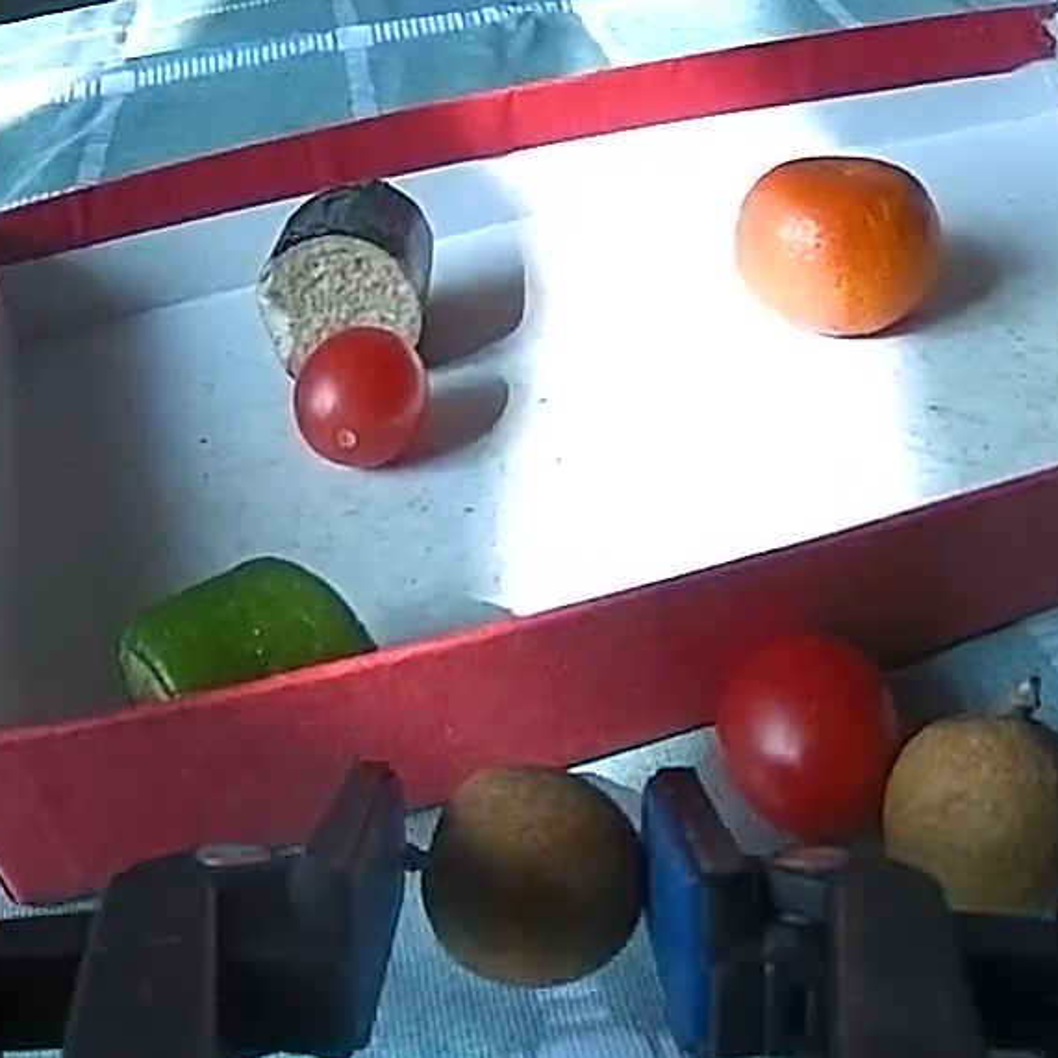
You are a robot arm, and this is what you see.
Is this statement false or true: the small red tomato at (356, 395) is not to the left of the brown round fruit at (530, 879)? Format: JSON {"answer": "false"}
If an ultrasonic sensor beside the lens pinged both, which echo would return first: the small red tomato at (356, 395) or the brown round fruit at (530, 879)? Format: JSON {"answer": "the brown round fruit"}
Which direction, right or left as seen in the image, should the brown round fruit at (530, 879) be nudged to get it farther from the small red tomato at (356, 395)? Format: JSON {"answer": "right"}
